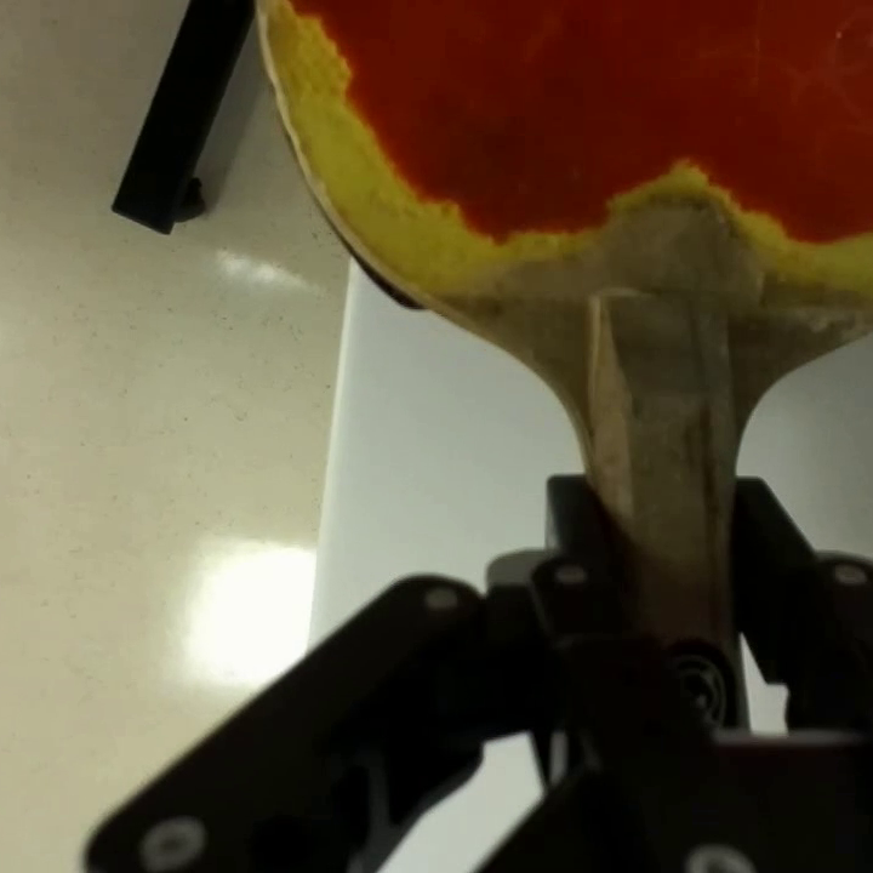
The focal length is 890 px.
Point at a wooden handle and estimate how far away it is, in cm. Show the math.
Pixel: (666, 426)
Endpoints: (604, 505), (731, 505)
Apparent size = 731 - 604 = 127 px
Real size ~ 2.0 cm
Depth = focal length * real size / apparent size = 890 * 2.0 / 127 = 14.0 cm
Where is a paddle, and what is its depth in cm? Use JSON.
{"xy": [656, 183], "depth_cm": 14.7}
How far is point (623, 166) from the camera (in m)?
0.147
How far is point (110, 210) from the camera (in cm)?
115.6
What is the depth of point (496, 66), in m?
0.145
